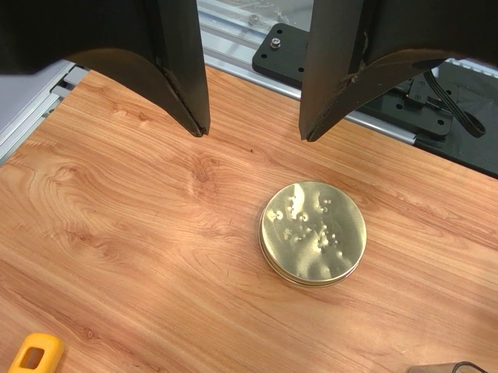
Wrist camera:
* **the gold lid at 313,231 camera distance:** 0.281 m
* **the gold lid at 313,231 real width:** 0.083 m
